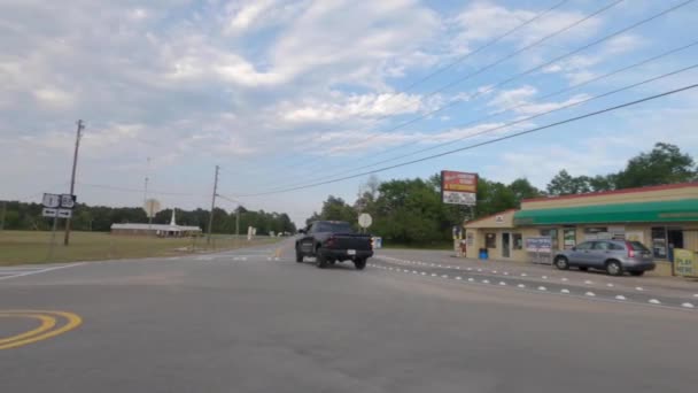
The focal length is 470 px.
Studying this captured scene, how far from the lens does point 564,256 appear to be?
77.6 ft

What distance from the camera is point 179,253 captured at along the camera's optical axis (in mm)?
32469

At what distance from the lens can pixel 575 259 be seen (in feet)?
74.9

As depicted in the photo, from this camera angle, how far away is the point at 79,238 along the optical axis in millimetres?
69688

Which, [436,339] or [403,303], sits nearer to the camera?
[436,339]

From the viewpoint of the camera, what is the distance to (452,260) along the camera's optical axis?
32.4 m

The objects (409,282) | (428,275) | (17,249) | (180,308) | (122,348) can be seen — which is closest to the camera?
(122,348)

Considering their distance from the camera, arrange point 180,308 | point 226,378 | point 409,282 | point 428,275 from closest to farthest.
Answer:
1. point 226,378
2. point 180,308
3. point 409,282
4. point 428,275

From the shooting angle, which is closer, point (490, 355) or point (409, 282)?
point (490, 355)

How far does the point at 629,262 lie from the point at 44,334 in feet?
70.0

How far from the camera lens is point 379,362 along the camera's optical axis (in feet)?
17.4

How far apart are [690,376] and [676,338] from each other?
239 cm

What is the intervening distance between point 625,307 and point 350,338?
287 inches

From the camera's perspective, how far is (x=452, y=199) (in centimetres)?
4622

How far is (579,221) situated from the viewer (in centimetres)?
2672

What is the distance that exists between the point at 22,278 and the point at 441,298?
11889 mm

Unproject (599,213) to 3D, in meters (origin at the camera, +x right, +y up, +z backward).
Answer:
(13.56, -0.90, -25.44)

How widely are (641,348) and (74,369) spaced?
6874 millimetres

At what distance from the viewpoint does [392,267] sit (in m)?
21.9

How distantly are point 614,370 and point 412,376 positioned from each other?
231 centimetres

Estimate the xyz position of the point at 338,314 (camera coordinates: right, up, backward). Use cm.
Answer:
(-19, -206, -825)

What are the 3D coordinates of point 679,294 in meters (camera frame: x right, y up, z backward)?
(9.73, -2.89, -13.87)

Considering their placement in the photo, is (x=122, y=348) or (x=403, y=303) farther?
(x=403, y=303)
